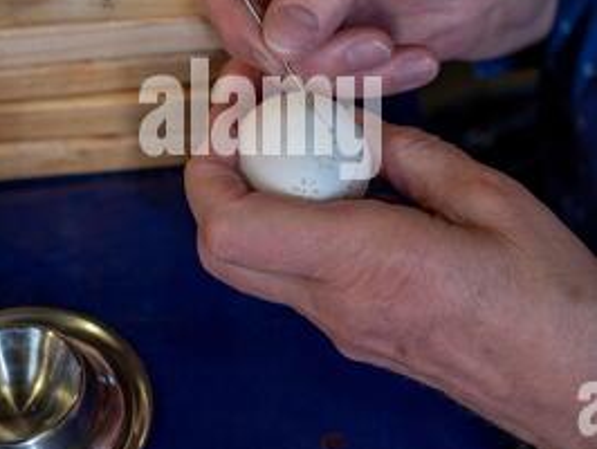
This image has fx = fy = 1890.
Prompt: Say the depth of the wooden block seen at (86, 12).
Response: About 0.664 m.

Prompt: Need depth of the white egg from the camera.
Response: About 0.617 m.

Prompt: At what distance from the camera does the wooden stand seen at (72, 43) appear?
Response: About 0.664 m.

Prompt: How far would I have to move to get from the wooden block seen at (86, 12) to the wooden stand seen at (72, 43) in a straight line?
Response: About 0.012 m.

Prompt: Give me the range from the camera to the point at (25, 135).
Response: About 0.696 m.

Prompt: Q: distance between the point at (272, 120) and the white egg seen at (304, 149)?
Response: About 0.015 m.

